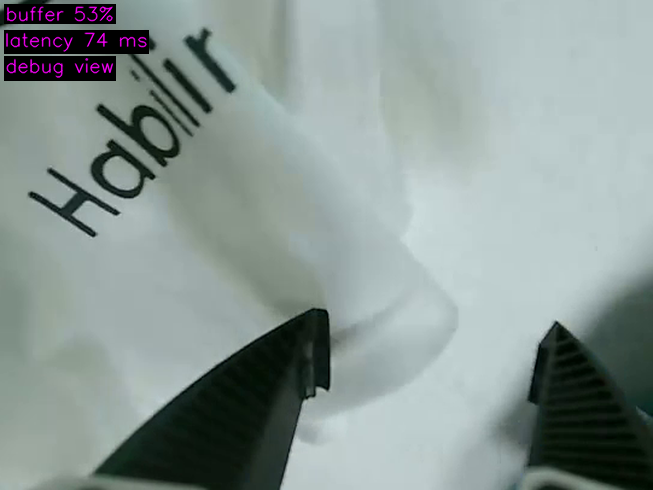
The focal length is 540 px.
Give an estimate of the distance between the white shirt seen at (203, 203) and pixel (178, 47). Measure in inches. About 1.6 inches apart.
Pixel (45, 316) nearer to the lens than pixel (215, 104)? No.
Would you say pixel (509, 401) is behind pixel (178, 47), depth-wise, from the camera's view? Yes.
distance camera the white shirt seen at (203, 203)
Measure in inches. Estimated at 6.1 inches.
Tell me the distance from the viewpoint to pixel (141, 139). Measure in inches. About 5.9 inches.
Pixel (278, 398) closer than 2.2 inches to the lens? No.
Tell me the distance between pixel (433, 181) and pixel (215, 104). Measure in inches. About 2.4 inches, straight-line.
